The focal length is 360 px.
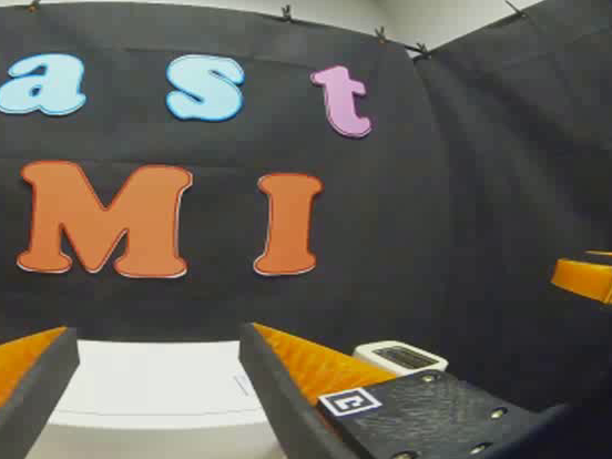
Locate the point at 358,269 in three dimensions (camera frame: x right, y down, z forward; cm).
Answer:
(13.2, 10.9, 85.6)

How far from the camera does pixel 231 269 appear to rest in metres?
0.802

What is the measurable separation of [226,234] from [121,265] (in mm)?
251

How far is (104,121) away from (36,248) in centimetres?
37.4

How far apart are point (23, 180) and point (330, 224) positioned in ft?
2.368

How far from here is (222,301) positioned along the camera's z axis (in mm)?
799

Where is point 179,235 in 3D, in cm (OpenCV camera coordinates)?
(-27.8, 1.7, 74.6)

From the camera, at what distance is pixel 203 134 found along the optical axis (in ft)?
2.510

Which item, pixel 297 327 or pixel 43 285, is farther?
pixel 297 327

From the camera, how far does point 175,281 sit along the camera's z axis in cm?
75.5

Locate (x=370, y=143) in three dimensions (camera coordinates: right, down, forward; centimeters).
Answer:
(18.0, -23.7, 89.1)

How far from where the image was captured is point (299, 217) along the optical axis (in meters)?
0.835

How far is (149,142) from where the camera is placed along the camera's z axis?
2.330 ft

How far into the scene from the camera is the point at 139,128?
27.46 inches

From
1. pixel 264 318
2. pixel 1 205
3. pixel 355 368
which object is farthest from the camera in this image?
pixel 264 318

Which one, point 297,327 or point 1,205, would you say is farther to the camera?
point 297,327

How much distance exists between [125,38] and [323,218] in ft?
2.327

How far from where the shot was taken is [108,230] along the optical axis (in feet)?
2.216

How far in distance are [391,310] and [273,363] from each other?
793 millimetres

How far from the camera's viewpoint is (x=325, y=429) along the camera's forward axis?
78 millimetres

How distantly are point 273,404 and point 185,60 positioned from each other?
89.3 cm

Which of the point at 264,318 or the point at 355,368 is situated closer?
the point at 355,368

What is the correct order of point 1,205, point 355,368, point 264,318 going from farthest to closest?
1. point 264,318
2. point 1,205
3. point 355,368
